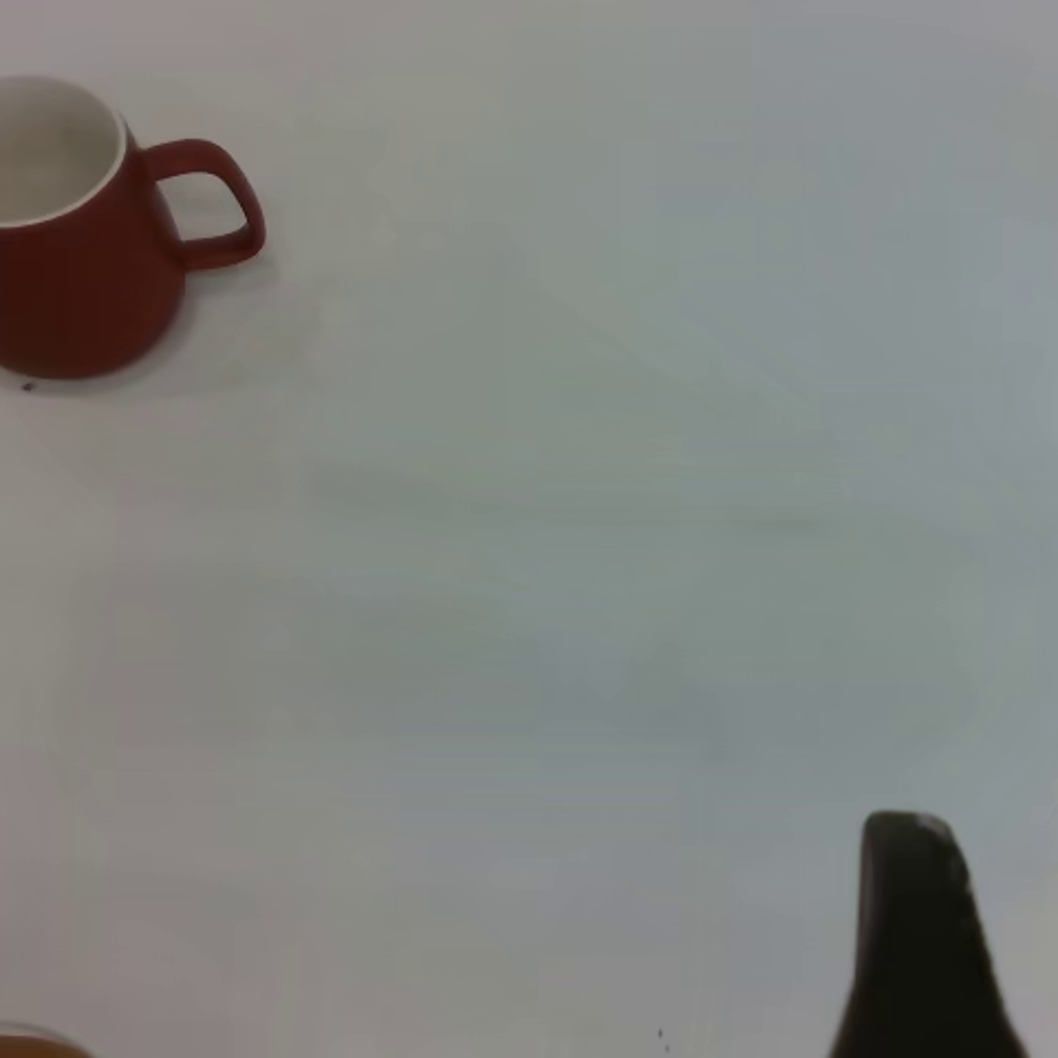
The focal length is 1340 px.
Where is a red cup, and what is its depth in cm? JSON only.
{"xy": [62, 265], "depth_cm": 48.2}
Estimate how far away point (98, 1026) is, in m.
0.425
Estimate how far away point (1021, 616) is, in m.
0.531
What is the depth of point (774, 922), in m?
0.461
